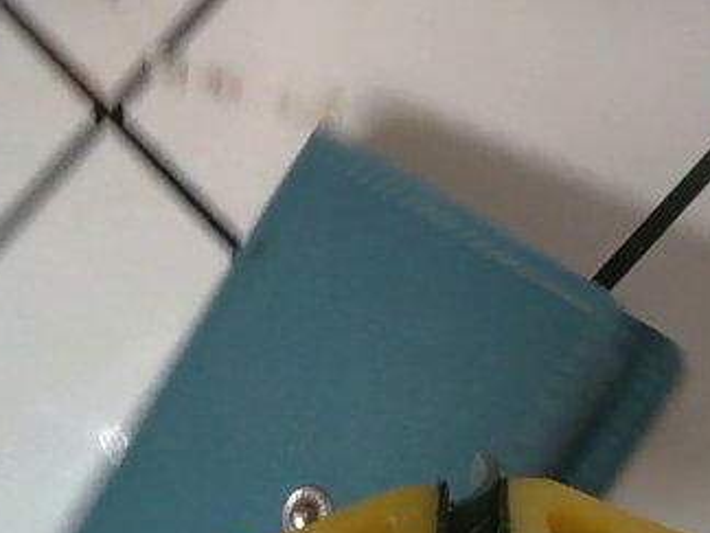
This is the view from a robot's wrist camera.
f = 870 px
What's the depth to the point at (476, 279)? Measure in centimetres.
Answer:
Depth: 13.6 cm.
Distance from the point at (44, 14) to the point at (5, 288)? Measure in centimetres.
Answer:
Estimated: 6.1 cm.
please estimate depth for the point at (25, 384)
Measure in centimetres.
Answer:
I'd say 18.8 cm.
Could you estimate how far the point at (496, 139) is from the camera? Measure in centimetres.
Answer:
16.1 cm.
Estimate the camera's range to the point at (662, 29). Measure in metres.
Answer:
Somewhere near 0.153 m.
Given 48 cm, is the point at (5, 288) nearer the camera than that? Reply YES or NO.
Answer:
YES
